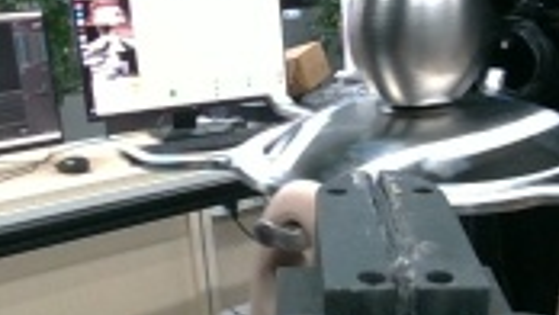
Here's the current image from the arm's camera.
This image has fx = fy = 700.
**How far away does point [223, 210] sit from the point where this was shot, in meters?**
1.816

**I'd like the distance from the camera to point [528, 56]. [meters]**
1.373

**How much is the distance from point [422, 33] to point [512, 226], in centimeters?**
146.6

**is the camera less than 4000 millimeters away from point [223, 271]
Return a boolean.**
true

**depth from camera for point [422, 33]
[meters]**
0.148

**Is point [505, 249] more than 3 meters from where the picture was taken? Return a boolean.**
false

